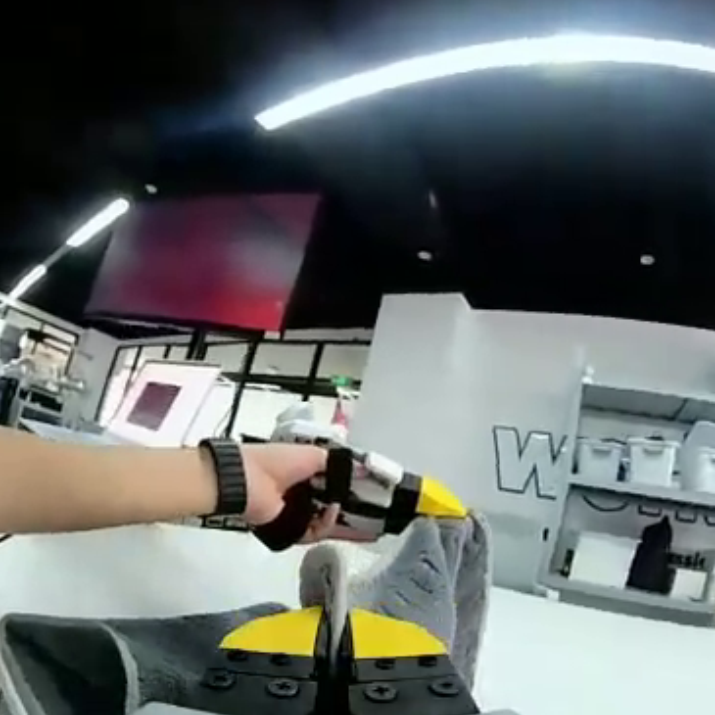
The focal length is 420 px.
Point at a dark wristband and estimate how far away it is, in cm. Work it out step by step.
Pixel: (230, 478)
Edges: (219, 437), (229, 517)
Size in the image = √((229 − 219)² + (517 − 437)²) = 81 px
Real size ≈ 6.1 cm
Distance = focal length × real size ÷ size in the image = 420 × 6.1 ÷ 81 = 31.6 cm
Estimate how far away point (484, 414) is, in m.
2.885
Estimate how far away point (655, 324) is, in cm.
223.6
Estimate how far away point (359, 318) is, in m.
4.047
